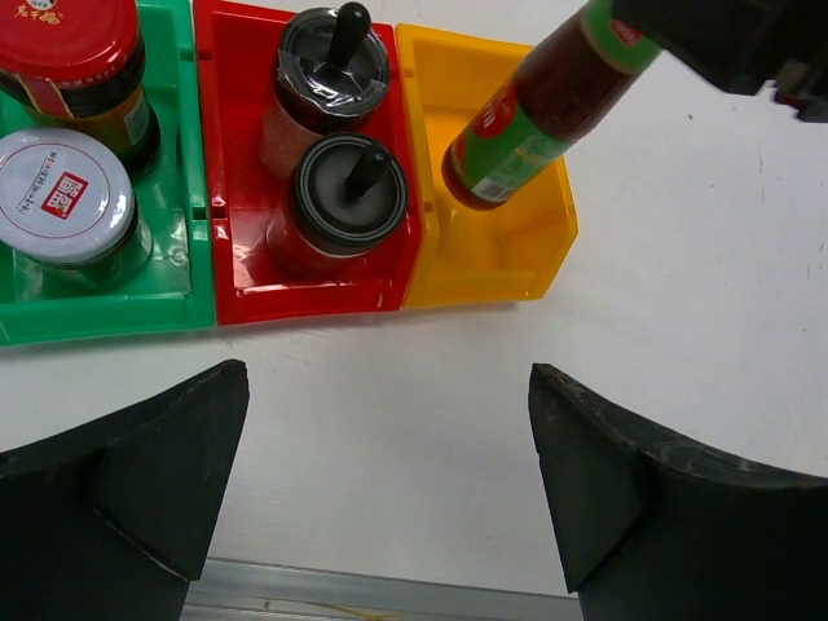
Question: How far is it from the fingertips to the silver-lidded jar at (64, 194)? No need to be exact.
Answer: Close to 181 millimeters.

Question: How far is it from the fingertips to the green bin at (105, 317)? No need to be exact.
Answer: Close to 204 millimeters.

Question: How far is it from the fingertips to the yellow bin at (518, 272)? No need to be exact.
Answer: Close to 248 millimeters.

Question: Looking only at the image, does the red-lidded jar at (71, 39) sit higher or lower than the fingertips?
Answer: In the image, the red-lidded jar at (71, 39) appears higher than the fingertips.

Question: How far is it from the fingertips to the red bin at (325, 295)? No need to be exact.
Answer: Close to 180 millimeters.

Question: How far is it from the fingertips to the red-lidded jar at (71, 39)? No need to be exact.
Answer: Close to 185 millimeters.

